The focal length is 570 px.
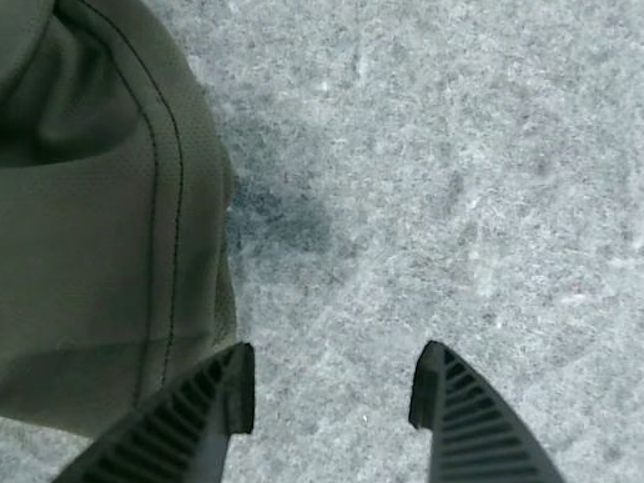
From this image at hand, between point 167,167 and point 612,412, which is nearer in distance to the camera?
point 167,167

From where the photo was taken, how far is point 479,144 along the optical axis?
18.6 centimetres

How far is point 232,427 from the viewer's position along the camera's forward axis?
11.3cm

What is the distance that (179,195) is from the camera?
14.6 centimetres

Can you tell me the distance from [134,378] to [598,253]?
5.79 inches

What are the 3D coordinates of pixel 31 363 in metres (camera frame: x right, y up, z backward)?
(-0.075, -0.032, -0.146)

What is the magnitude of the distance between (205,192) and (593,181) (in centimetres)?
12.7

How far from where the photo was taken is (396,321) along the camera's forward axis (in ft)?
0.577

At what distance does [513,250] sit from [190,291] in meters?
0.102

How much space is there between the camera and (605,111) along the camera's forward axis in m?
0.193

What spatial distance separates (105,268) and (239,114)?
2.53 inches

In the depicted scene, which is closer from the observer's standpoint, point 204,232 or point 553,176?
point 204,232

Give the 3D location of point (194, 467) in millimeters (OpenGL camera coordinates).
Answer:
(-21, -37, -91)

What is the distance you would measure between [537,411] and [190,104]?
13.8cm

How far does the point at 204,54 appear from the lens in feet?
0.589

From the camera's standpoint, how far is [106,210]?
14.5 centimetres

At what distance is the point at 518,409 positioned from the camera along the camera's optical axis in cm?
17.8

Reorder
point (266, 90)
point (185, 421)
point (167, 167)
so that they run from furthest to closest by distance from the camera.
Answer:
point (266, 90), point (167, 167), point (185, 421)

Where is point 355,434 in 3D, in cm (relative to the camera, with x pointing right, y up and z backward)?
(1.0, -5.8, -17.0)

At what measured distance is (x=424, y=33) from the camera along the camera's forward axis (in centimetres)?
18.9

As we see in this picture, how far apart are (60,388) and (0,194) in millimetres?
53

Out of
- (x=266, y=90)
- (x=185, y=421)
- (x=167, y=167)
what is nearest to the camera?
(x=185, y=421)
